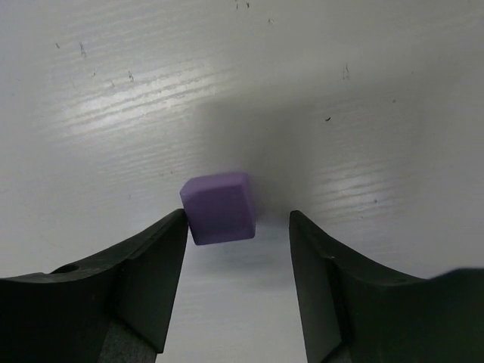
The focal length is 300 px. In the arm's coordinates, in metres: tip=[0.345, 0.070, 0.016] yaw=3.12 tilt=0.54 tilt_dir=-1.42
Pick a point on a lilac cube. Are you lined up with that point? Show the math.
Lilac cube: pixel (219, 206)
Spot straight below the gripper: (237, 217)
Offset right in the picture ≈ -0.005 m
Offset up in the picture ≈ 0.013 m
Picture right, in the arm's axes = (cos(yaw), sin(yaw)) = (cos(3.12), sin(3.12)) = (-1.000, 0.022)
Picture up, in the arm's axes = (-sin(yaw), cos(yaw)) = (-0.022, -1.000)
Move = offset right · picture right + offset up · picture up = -0.005 · (-1.000, 0.022) + 0.013 · (-0.022, -1.000) = (0.005, -0.013) m
New position = tip + move = (0.345, 0.070) + (0.005, -0.013) = (0.350, 0.057) m
Length of the move = √(0.005² + (-0.013)²) = 0.014 m
Lined up (within 0.02 m)? 0.014 < 0.02, so yes
